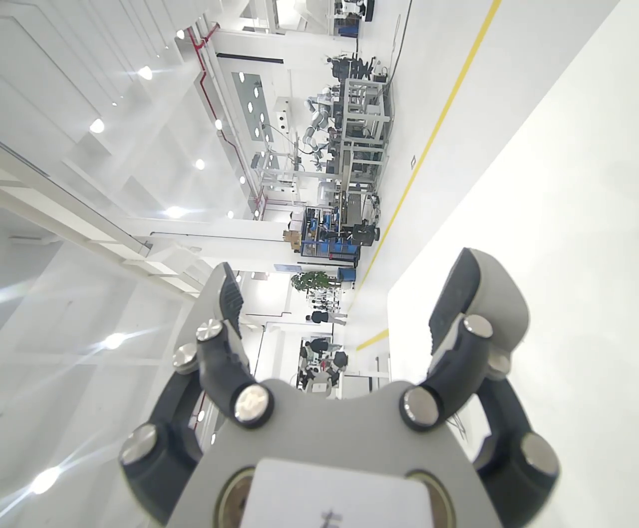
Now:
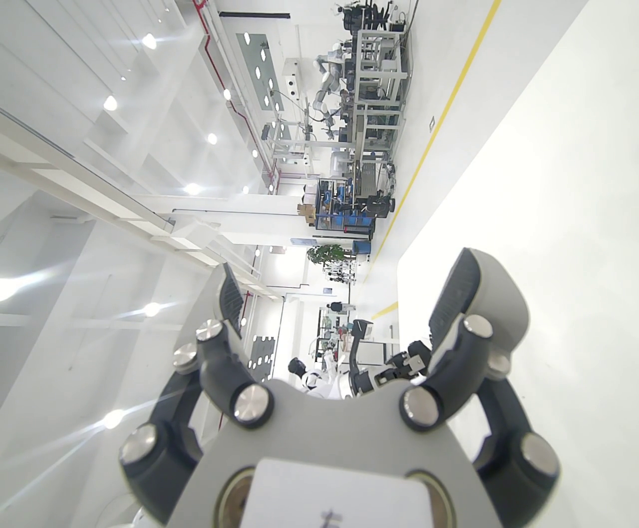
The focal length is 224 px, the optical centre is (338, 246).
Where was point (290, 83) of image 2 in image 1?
[281, 118]
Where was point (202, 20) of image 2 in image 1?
[200, 59]
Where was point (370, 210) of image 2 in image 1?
[355, 238]
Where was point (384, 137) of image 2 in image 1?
[368, 171]
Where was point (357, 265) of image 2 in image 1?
[342, 292]
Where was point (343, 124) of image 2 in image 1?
[330, 157]
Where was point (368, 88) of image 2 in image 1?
[354, 128]
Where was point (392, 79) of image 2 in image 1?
[376, 121]
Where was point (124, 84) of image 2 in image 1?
[114, 109]
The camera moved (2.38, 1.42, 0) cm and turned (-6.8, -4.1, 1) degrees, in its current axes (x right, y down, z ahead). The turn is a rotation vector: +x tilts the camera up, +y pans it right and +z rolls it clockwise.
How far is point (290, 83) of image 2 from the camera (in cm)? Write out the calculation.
In image 1: (281, 118)
Lens distortion: small
Corrected for the turn = (281, 118) rotated by (6.8, 4.1, -1) degrees = (291, 84)
Shift in x = 291 − 290 = 1 px, too small to triangulate
Depth by eye ≈ 486.4 cm
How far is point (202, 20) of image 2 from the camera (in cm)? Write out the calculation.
In image 1: (200, 59)
Lens distortion: small
Corrected for the turn = (200, 59) rotated by (6.8, 4.1, -1) degrees = (204, 21)
Shift in x = 204 − 202 = 2 px, too small to triangulate
Depth by eye ≈ 388.8 cm
